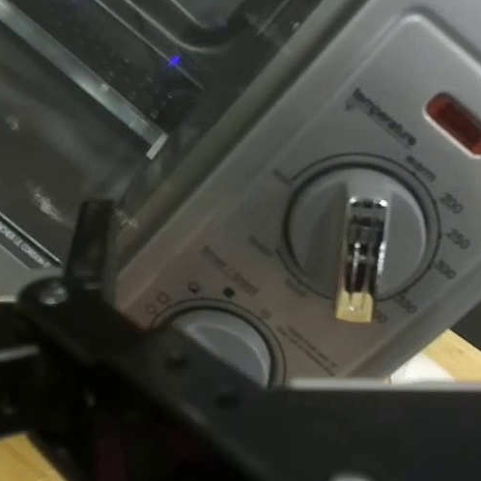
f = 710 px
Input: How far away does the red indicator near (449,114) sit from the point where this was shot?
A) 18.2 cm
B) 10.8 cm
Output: A) 18.2 cm
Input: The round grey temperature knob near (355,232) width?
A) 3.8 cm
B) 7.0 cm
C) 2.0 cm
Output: A) 3.8 cm
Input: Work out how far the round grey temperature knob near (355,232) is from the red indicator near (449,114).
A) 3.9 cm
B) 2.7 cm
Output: A) 3.9 cm
